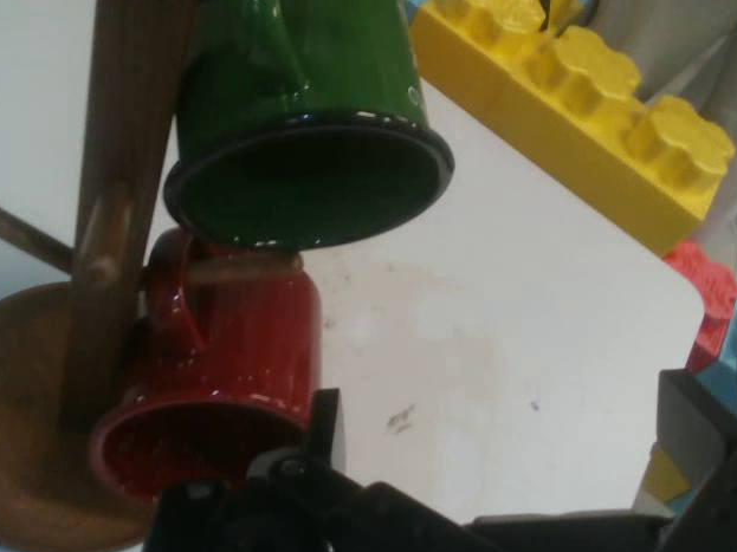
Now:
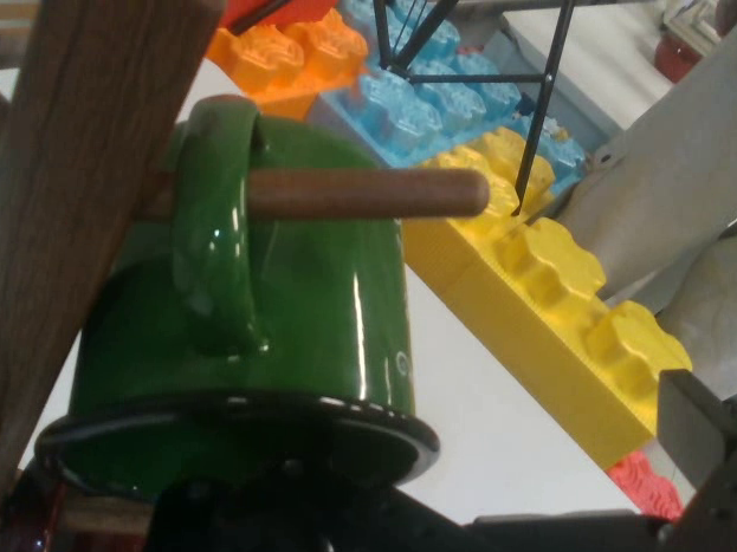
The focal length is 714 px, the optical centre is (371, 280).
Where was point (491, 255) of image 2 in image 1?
[523, 75]
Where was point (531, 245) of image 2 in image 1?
[561, 55]
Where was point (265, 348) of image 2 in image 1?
[307, 87]
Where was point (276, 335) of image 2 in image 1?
[313, 78]
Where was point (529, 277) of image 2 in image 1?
[563, 89]
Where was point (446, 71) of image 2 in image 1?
out of view
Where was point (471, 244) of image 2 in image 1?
[501, 66]
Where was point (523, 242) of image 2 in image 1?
[553, 55]
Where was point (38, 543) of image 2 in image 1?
[175, 293]
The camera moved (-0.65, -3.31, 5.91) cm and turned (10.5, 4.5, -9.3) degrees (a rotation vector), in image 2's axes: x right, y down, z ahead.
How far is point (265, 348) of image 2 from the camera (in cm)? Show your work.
Same point in image 1: (307, 87)
Lens distortion: small
With the camera's turn undone = (307, 87) rotated by (-10.5, -4.5, 9.3) degrees = (274, 209)
Parallax in y = 209 - 348 = -139 px
Pixels from centre = 209 - 280 = -71 px
Depth = (focal length × move down - pixels from centre × move ahead) / parallax = (714 × (-3.31) - (-71) × 5.91) / (-139) = (-2363.34 - (-419.61)) / (-139) = -1943.73 / (-139) = 14.0 cm
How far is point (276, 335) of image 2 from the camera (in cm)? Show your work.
Same point in image 1: (313, 78)
Lens distortion: small
With the camera's turn undone = (313, 78) rotated by (-10.5, -4.5, 9.3) degrees = (281, 201)
Parallax in y = 201 - 335 = -134 px
Pixels from centre = 201 - 280 = -79 px
Depth = (focal length × move down - pixels from centre × move ahead) / parallax = (714 × (-3.31) - (-79) × 5.91) / (-134) = (-2363.34 - (-466.89)) / (-134) = -1896.45 / (-134) = 14.2 cm
